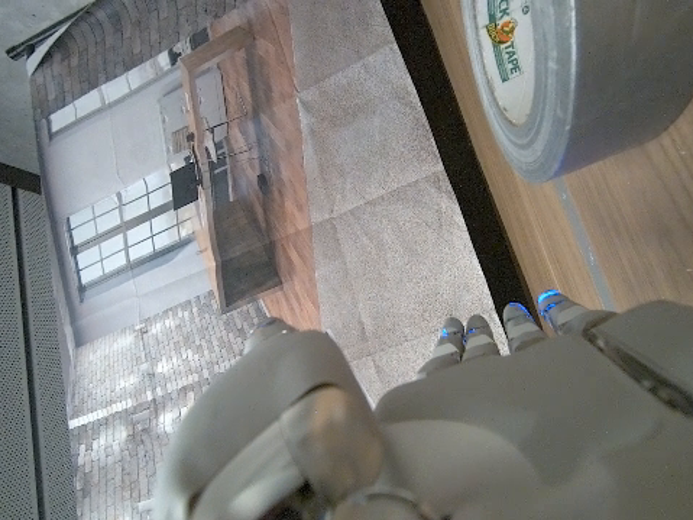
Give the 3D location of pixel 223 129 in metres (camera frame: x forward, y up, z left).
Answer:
(0.662, 0.227, 0.227)

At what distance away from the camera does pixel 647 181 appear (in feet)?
0.483

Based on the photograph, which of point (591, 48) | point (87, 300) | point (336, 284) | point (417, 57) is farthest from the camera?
point (87, 300)

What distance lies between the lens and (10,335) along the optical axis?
1159 mm

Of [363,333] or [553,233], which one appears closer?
[553,233]

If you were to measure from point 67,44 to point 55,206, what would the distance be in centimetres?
36.9

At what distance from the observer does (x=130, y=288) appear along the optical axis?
66.9 centimetres

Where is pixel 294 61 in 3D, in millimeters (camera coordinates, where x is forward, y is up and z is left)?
(633, 337, 90)

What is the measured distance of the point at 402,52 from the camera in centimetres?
56.2

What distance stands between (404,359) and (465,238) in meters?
0.191

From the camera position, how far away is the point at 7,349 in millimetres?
1139

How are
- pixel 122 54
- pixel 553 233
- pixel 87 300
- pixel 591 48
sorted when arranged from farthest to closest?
pixel 122 54 → pixel 87 300 → pixel 553 233 → pixel 591 48

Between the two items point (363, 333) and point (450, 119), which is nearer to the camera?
point (363, 333)

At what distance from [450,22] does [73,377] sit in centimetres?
86.0

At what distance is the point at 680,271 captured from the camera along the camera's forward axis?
14.1cm

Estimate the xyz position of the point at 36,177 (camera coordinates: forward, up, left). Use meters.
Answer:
(1.441, 0.289, 1.181)

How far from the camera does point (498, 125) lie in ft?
0.648

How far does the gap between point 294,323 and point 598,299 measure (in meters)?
0.423

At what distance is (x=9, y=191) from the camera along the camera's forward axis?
4.440 feet

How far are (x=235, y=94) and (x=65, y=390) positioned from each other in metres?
0.608

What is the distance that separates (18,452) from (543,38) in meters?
1.500

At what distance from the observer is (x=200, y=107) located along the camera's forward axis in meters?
0.692

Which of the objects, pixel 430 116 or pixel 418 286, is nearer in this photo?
pixel 418 286
